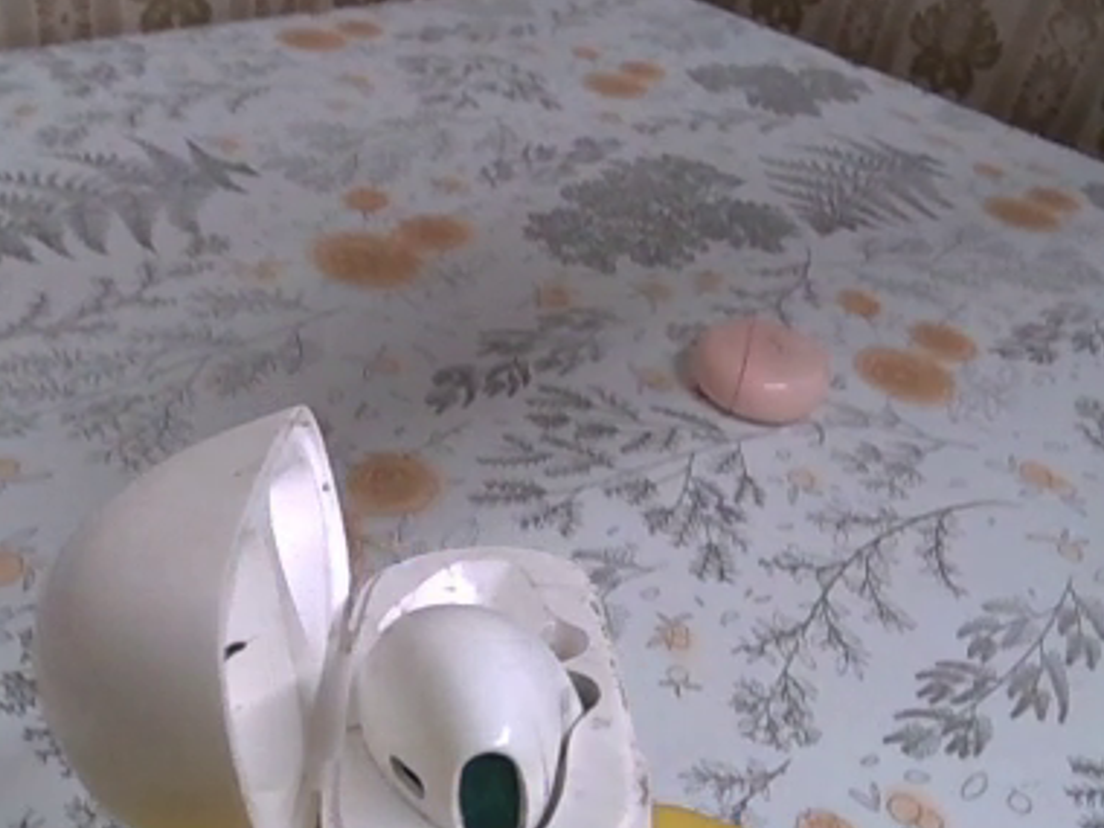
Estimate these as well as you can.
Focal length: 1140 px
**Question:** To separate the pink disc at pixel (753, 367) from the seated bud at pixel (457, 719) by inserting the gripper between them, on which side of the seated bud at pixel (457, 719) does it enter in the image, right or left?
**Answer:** right

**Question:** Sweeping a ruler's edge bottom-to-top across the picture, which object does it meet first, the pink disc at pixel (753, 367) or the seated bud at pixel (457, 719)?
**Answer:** the seated bud

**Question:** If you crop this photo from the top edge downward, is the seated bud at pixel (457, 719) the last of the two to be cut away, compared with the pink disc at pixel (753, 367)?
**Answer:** yes

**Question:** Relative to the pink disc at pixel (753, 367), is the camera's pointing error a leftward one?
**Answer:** yes

